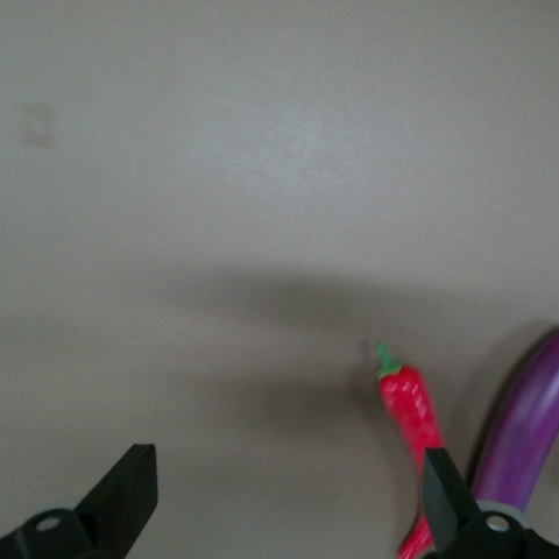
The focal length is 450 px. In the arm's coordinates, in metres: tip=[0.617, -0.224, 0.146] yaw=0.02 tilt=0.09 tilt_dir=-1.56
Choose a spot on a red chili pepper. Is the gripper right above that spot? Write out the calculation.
Red chili pepper: pixel (404, 395)
Spot straight below the gripper: (304, 332)
Error right in the picture: about 0.068 m
Error up in the picture: about -0.041 m
Picture right, in the arm's axes = (cos(yaw), sin(yaw)) = (cos(0.02), sin(0.02)) = (1.000, 0.020)
Picture up, in the arm's axes = (-sin(yaw), cos(yaw)) = (-0.020, 1.000)
Move = error right * picture right + error up * picture up = 0.068 * (1.000, 0.020) + (-0.041) * (-0.020, 1.000) = (0.069, -0.040) m
New position = tip + move = (0.617, -0.224) + (0.069, -0.040) = (0.686, -0.264) m
Distance to move = sqrt(0.069^2 + (-0.040)^2) = 0.080 m
Lined up (within 0.02 m)? 0.080 >= 0.02, so no
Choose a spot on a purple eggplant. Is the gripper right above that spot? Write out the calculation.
Purple eggplant: pixel (539, 402)
Spot straight below the gripper: (304, 332)
Error right in the picture: about 0.154 m
Error up in the picture: about -0.040 m
Picture right, in the arm's axes = (cos(yaw), sin(yaw)) = (cos(0.02), sin(0.02)) = (1.000, 0.020)
Picture up, in the arm's axes = (-sin(yaw), cos(yaw)) = (-0.020, 1.000)
Move = error right * picture right + error up * picture up = 0.154 * (1.000, 0.020) + (-0.040) * (-0.020, 1.000) = (0.155, -0.037) m
New position = tip + move = (0.617, -0.224) + (0.155, -0.037) = (0.772, -0.261) m
Distance to move = sqrt(0.155^2 + (-0.037)^2) = 0.159 m
Lined up (within 0.02 m)? 0.159 >= 0.02, so no
